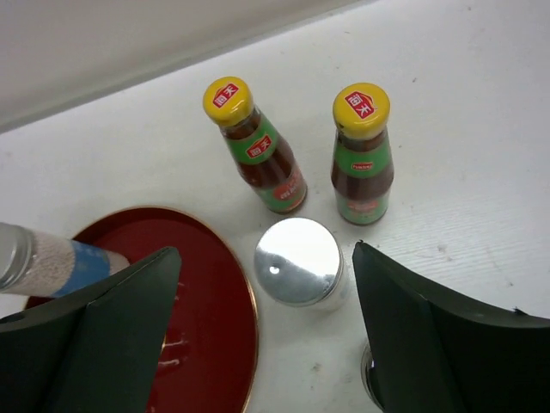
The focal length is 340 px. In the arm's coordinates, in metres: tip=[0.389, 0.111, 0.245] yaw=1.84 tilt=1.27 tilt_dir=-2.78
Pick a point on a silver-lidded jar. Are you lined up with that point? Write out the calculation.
Silver-lidded jar: at (301, 268)
Spot straight below the gripper: (300, 280)
Offset right in the picture ≈ 0.001 m
Offset up in the picture ≈ 0.008 m
Picture right, in the arm's axes = (cos(yaw), sin(yaw)) = (cos(1.84), sin(1.84)) = (-0.266, 0.964)
Picture up, in the arm's axes = (-sin(yaw), cos(yaw)) = (-0.964, -0.266)
Move = offset right * picture right + offset up * picture up = 0.001 * (-0.266, 0.964) + 0.008 * (-0.964, -0.266) = (-0.008, -0.001) m
Goal = tip + move = (0.389, 0.111) + (-0.008, -0.001) = (0.381, 0.110) m
Distance to move = sqrt((-0.008)^2 + (-0.001)^2) = 0.008 m
Lined up (within 0.02 m)? 0.008 < 0.02, so yes
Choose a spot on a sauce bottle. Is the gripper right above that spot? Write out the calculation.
Sauce bottle: at (262, 154)
Spot straight below the gripper: (300, 280)
Offset right in the picture ≈ -0.029 m
Offset up in the picture ≈ 0.103 m
Picture right, in the arm's axes = (cos(yaw), sin(yaw)) = (cos(1.84), sin(1.84)) = (-0.266, 0.964)
Picture up, in the arm's axes = (-sin(yaw), cos(yaw)) = (-0.964, -0.266)
Move = offset right * picture right + offset up * picture up = -0.029 * (-0.266, 0.964) + 0.103 * (-0.964, -0.266) = (-0.092, -0.055) m
Goal = tip + move = (0.389, 0.111) + (-0.092, -0.055) = (0.297, 0.056) m
Distance to move = sqrt((-0.092)^2 + (-0.055)^2) = 0.107 m
Lined up (within 0.02 m)? 0.107 >= 0.02, so no
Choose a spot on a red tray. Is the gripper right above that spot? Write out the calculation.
Red tray: at (207, 361)
Spot straight below the gripper: (300, 280)
Offset right in the picture ≈ -0.132 m
Offset up in the picture ≈ -0.054 m
Picture right, in the arm's axes = (cos(yaw), sin(yaw)) = (cos(1.84), sin(1.84)) = (-0.266, 0.964)
Picture up, in the arm's axes = (-sin(yaw), cos(yaw)) = (-0.964, -0.266)
Move = offset right * picture right + offset up * picture up = -0.132 * (-0.266, 0.964) + (-0.054) * (-0.964, -0.266) = (0.087, -0.113) m
Goal = tip + move = (0.389, 0.111) + (0.087, -0.113) = (0.476, -0.002) m
Distance to move = sqrt(0.087^2 + (-0.113)^2) = 0.143 m
Lined up (within 0.02 m)? 0.143 >= 0.02, so no
